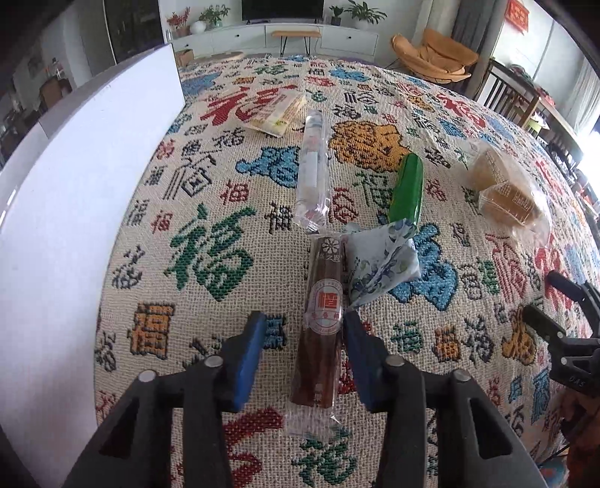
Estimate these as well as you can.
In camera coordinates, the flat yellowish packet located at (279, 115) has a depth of 19 centimetres.
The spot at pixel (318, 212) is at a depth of 14 centimetres.
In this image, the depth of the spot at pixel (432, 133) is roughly 23 centimetres.
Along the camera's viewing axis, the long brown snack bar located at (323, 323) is 11 centimetres out.
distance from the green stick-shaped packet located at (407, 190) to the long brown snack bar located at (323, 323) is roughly 11 centimetres
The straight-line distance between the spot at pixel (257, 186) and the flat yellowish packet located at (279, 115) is 9 centimetres.
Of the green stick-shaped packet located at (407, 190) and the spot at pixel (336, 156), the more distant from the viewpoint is the spot at pixel (336, 156).
